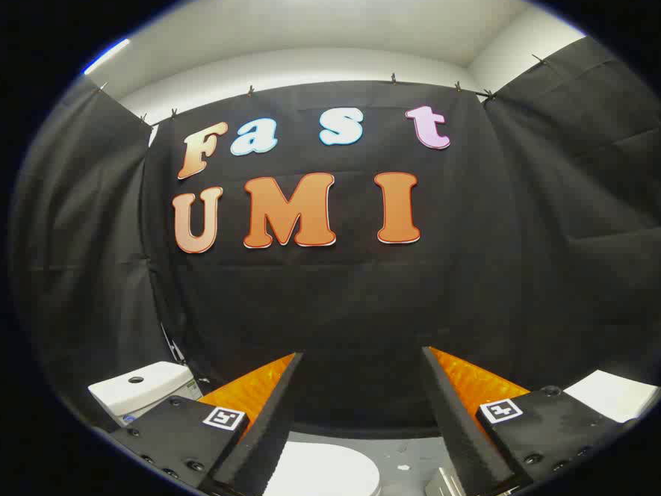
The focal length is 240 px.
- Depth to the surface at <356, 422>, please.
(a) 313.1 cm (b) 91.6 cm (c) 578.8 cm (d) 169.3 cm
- b
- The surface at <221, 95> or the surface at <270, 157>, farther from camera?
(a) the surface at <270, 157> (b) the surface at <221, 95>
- b
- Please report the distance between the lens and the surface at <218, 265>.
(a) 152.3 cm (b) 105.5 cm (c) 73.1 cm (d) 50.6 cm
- b
